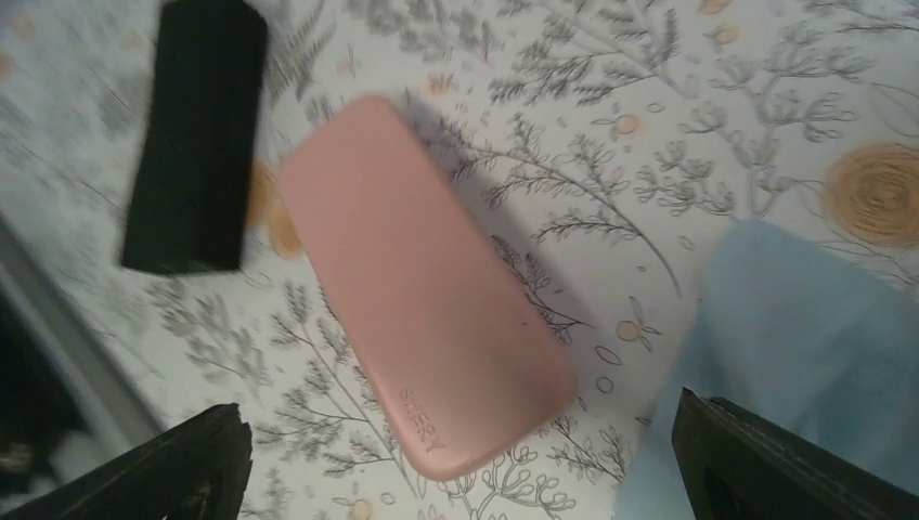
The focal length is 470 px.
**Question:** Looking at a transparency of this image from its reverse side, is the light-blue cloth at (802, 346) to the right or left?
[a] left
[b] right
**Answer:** a

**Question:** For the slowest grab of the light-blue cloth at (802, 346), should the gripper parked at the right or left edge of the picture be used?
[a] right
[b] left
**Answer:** b

